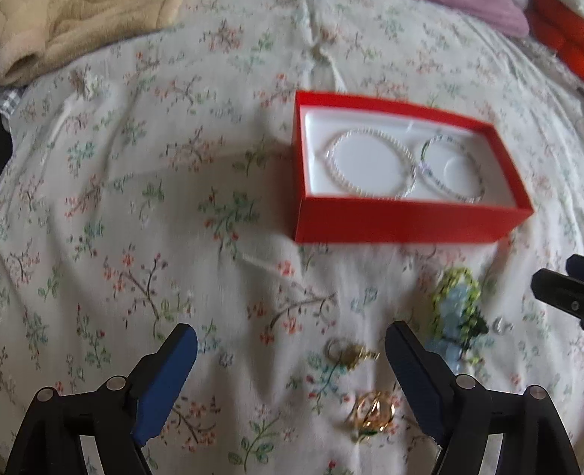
<question>Need depth of the red box at <405, 223> from the camera. Use inches. Leave out the unit.</question>
<answer>6.3</answer>
<question>Estimate the camera's range to the spot at <254, 52>. Use inches. Leave out the unit.</question>
<answer>11.1</answer>
<question>the spot at <195, 232> further from lens than the spot at <317, 439></question>
<answer>yes</answer>
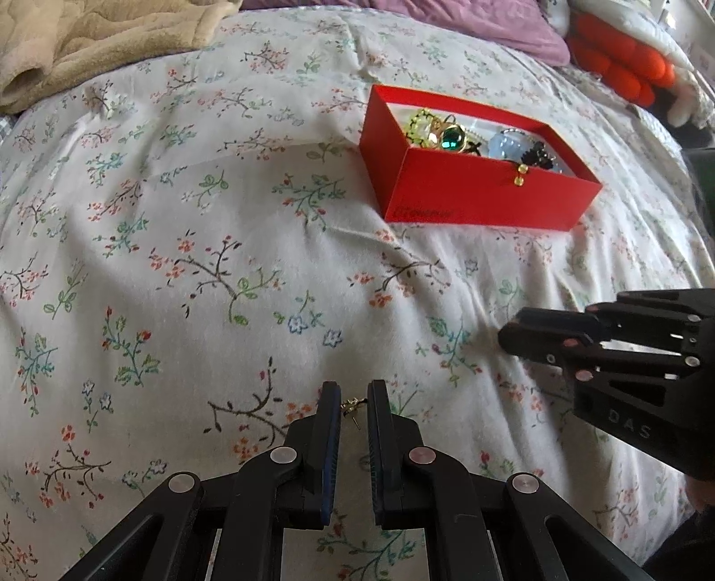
<question>Need depth of the small gold earring at <350, 405> from the camera. Use inches. Leave out the unit.</question>
<answer>5.6</answer>
<question>Estimate the camera's range to the red open box at <474, 197>. Use inches. Leave out the unit.</question>
<answer>7.8</answer>
<question>the spot at <95, 229> further from lens than the spot at <604, 191></question>
<answer>no</answer>
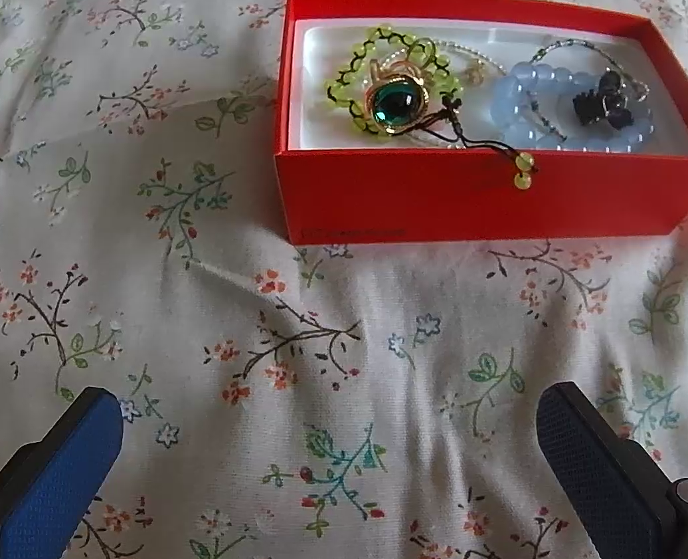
<question>Need depth of the spot at <238, 171> from the camera. Use inches. Leave out the unit.</question>
<answer>8.0</answer>
<question>Estimate the camera's range to the red box at <491, 197>. Use inches. Leave out the unit.</question>
<answer>6.5</answer>
<question>the spot at <324, 342> further from lens than the spot at <106, 39></question>
<answer>no</answer>
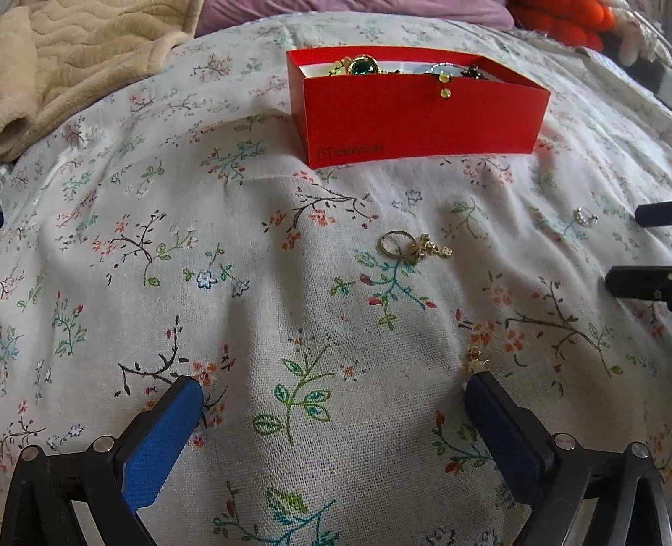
<question>Need depth of the charm at <414, 248> from the camera. Use inches. Leave out the unit.</question>
<answer>5.5</answer>
<question>Estimate the camera's range to the spot at <287, 408>. Use inches. Leave out the unit.</question>
<answer>3.7</answer>
<question>the spot at <382, 512> further from lens than the red box at <420, 122></question>
<answer>no</answer>
